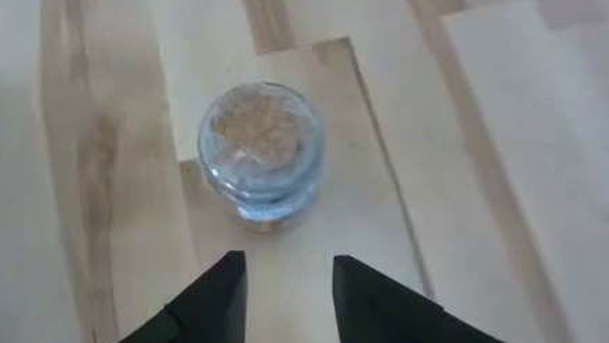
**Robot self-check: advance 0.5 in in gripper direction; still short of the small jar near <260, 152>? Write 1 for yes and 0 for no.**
1

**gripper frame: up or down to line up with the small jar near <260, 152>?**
up

